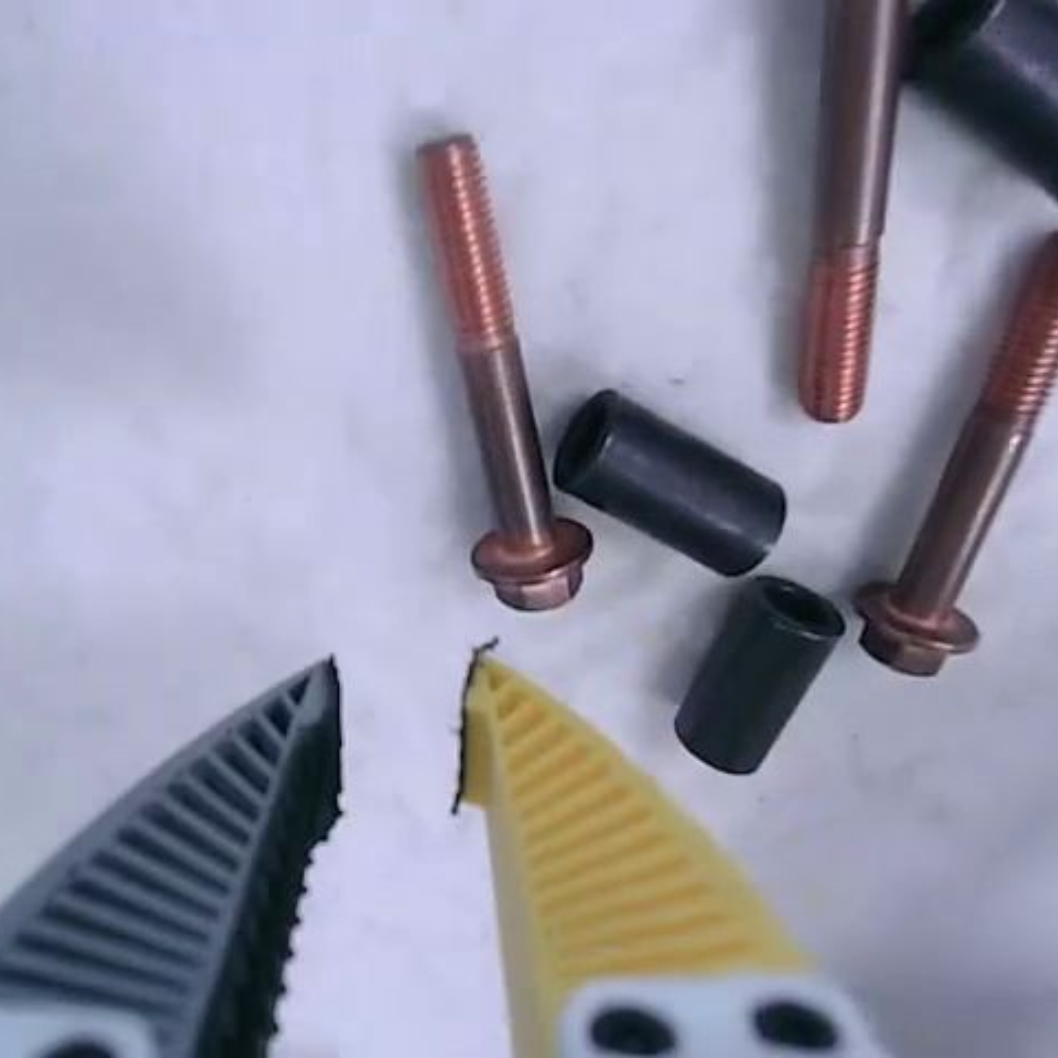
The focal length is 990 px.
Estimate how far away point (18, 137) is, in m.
0.144
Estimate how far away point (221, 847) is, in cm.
9.3
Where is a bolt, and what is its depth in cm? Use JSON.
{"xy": [499, 375], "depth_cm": 15.1}
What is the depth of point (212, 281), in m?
0.154
